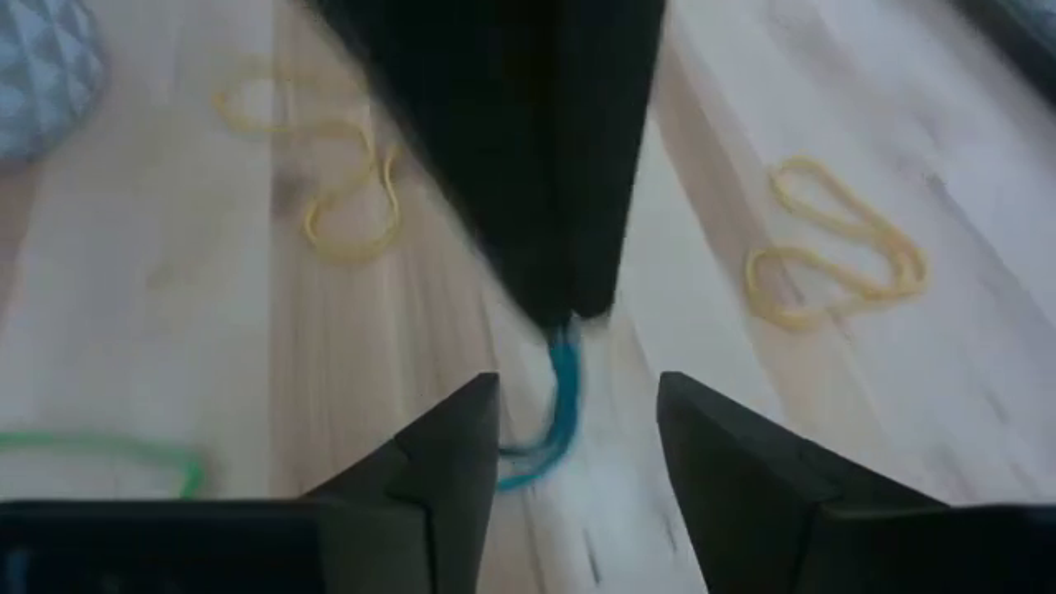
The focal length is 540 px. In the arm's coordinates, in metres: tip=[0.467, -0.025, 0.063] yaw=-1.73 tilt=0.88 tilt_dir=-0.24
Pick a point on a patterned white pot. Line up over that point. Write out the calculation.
Patterned white pot: pixel (53, 71)
Going straight down, the gripper lands at: (538, 472)
Gap right in the image ≈ -0.195 m
Gap up in the image ≈ 0.143 m
Image right, in the arm's axes = (cos(yaw), sin(yaw)) = (cos(-1.73), sin(-1.73)) = (-0.159, -0.987)
Image up, in the arm's axes = (-sin(yaw), cos(yaw)) = (0.987, -0.159)
Move = gap right × image right + gap up × image up = -0.195 × (-0.159, -0.987) + 0.143 × (0.987, -0.159) = (0.172, 0.170) m
Goal = tip + move = (0.467, -0.025) + (0.172, 0.170) = (0.639, 0.145) m
Distance to move = √(0.172² + 0.170²) = 0.242 m
Already lined up (within 0.02 m)? 0.242 ≥ 0.02, so no
